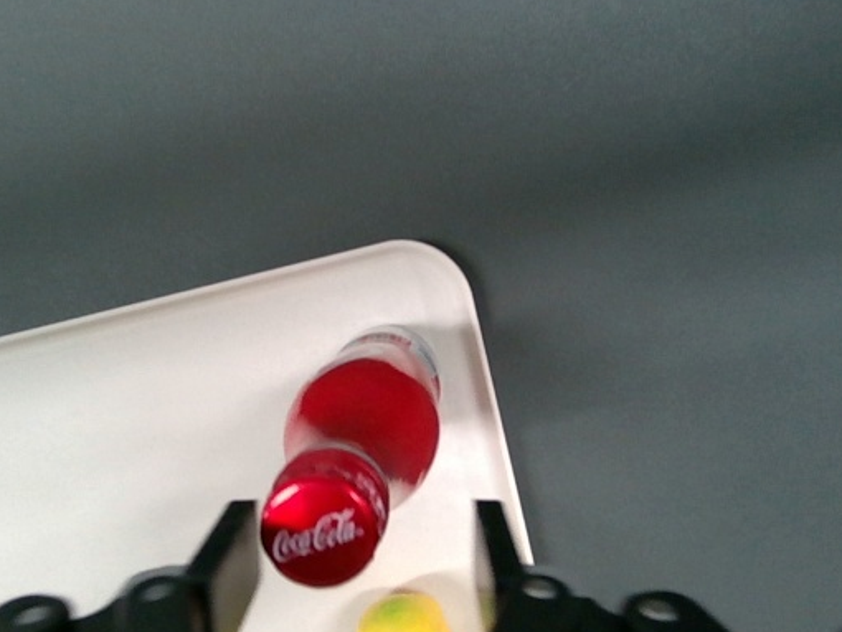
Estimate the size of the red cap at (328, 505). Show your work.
Real size: about 3.0 cm
Edges: (297, 579), (352, 452)
Apparent size = sqrt((352 - 297)^2 + (579 - 452)^2) = 138 px
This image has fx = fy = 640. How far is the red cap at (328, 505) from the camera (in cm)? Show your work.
Depth = focal length * real size / apparent size = 640 * 3.0 / 138 = 13.9 cm
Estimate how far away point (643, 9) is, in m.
0.30
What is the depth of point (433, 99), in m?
0.31
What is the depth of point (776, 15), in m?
0.30
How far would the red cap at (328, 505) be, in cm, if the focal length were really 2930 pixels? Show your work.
Depth = focal length * real size / apparent size = 2930 * 3.0 / 138 = 63.7 cm
